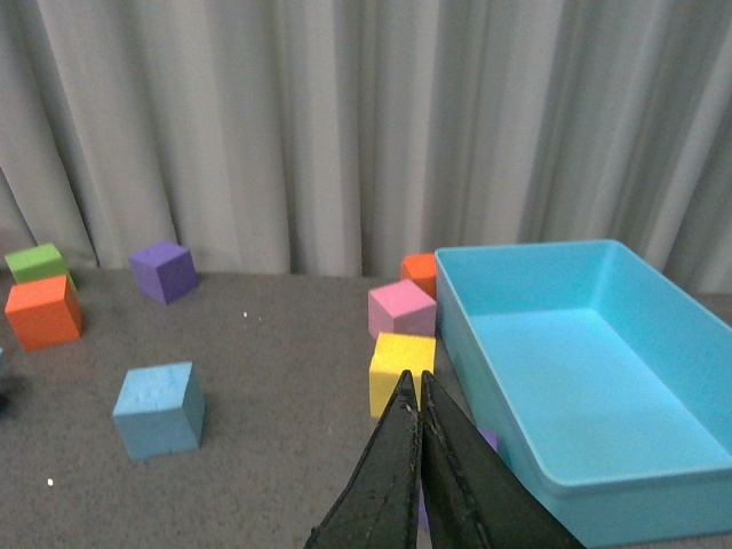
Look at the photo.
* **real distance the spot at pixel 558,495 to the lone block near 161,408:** 0.314 metres
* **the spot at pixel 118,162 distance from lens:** 0.608 metres
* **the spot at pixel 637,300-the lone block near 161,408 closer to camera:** The lone block near 161,408
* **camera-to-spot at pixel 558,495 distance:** 0.285 metres
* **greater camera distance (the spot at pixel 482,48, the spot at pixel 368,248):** The spot at pixel 368,248
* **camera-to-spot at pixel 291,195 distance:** 0.673 metres
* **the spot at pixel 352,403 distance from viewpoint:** 0.470 metres
